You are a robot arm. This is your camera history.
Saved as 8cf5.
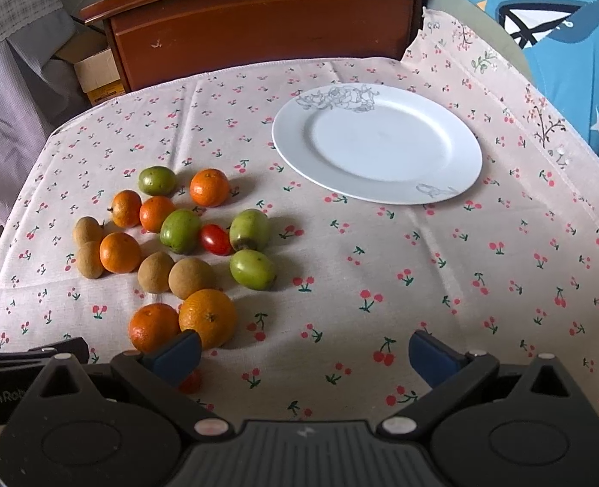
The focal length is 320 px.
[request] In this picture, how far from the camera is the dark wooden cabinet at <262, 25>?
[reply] Around 362mm.
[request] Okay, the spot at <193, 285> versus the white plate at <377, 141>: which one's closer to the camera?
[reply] The spot at <193, 285>.
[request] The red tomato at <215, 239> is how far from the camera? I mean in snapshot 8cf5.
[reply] Around 215mm.
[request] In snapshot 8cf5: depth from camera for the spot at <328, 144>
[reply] Around 288mm.
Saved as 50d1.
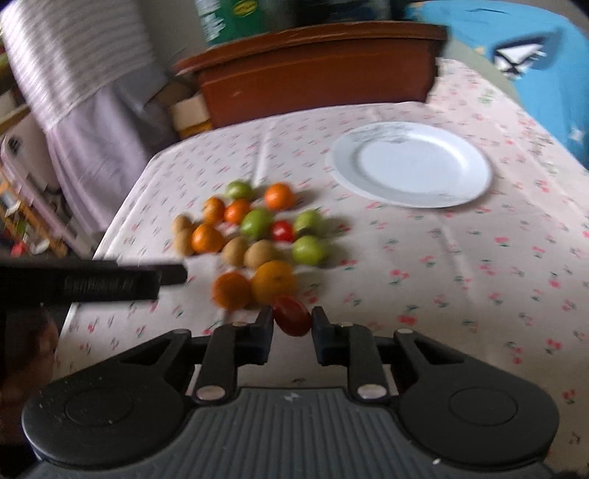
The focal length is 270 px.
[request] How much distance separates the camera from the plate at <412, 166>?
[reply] Around 299mm.
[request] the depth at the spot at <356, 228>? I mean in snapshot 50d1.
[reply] Around 252mm.
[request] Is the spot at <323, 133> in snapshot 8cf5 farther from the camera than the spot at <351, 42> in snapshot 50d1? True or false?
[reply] False.
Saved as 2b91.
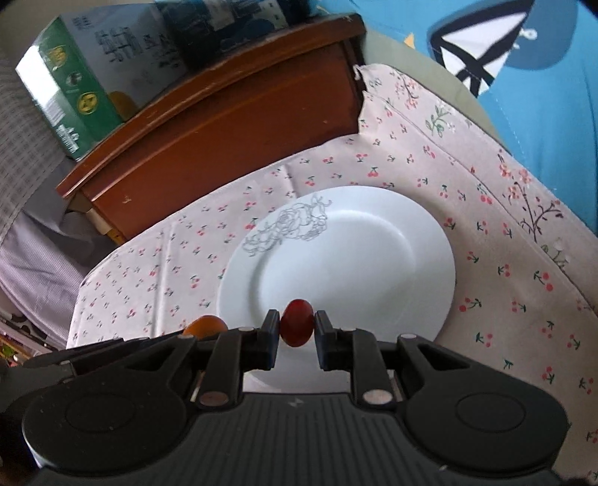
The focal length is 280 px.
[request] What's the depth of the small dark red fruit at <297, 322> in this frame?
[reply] Around 133mm.
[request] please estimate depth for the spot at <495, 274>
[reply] Around 175mm.
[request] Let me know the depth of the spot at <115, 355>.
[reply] Around 156mm.
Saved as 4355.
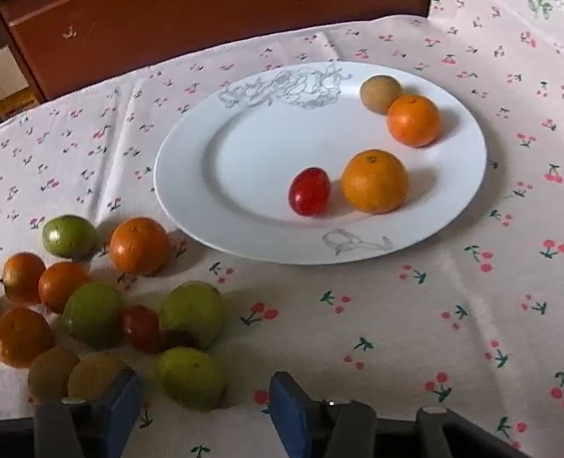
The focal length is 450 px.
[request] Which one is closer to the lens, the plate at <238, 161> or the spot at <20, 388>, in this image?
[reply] The spot at <20, 388>.
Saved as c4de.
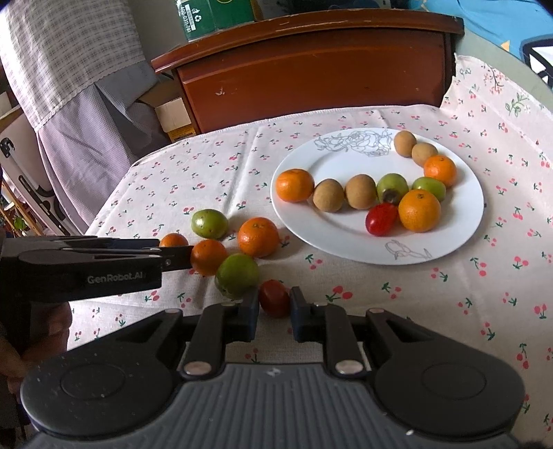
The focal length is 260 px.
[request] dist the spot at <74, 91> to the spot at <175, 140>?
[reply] Around 297mm.
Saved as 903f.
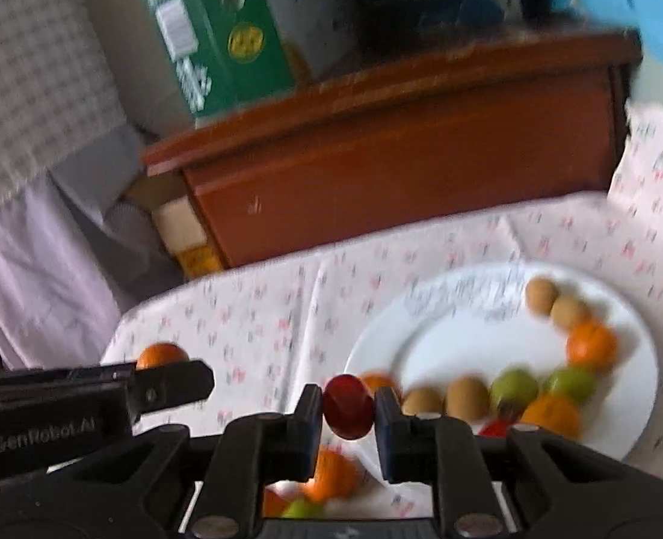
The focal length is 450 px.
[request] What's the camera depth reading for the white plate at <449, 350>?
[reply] Around 299mm.
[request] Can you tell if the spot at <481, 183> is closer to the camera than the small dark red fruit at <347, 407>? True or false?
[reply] False.
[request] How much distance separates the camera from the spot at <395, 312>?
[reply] Around 334mm.
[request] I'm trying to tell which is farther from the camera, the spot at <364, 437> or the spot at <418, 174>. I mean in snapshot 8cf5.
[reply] The spot at <418, 174>.
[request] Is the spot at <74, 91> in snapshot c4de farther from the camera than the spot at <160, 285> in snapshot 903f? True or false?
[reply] False.
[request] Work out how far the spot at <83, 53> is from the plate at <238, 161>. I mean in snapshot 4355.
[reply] Around 249mm.
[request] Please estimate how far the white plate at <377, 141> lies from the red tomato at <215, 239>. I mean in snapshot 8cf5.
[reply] Around 180mm.
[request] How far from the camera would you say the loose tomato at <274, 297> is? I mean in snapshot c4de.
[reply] Around 137mm.
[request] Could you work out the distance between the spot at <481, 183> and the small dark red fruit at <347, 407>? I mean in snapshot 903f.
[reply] Around 333mm.
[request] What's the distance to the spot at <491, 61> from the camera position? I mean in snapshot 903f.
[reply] Around 326mm.
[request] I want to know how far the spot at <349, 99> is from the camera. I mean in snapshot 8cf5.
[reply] Around 334mm.
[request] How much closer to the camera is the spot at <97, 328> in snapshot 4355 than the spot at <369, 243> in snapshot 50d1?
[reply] 47mm.
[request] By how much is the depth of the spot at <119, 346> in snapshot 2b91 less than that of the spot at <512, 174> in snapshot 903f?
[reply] 234mm.
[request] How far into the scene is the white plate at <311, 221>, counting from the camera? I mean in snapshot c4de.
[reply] Around 202mm.
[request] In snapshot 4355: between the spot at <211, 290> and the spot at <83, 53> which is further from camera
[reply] The spot at <83, 53>.
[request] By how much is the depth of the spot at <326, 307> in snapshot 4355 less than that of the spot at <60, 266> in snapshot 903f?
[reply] 372mm.
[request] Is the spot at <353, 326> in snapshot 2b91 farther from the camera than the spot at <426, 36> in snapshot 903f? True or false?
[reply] False.
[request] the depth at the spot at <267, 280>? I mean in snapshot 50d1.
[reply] Around 201mm.
